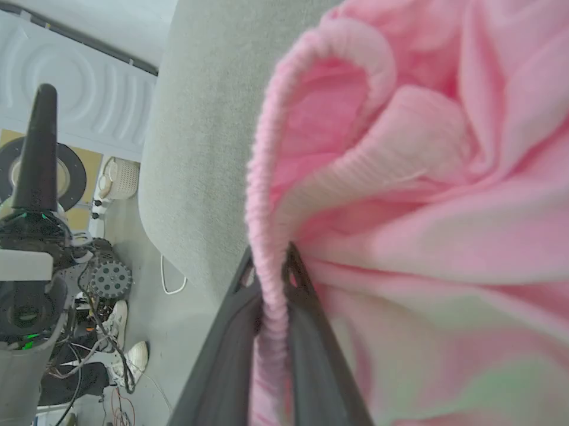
The point at (176,113) sits 0.343 meters from the camera.
The point at (246,39) sits 0.240 meters from the camera.
The point at (184,56) appears at a camera distance of 0.354 meters.
The distance from the point at (246,39) to the white panel located at (106,96) is 1.444 meters.
A string stretched from the point at (79,251) to the point at (167,107) would measure 0.229 meters.
The distance from the camera to the white panel located at (106,96) is 1.354 meters.
Of the point at (167,107) and the point at (79,251), the shallower in depth is the point at (79,251).
The range from the camera to the point at (123,56) is 1.360 meters.
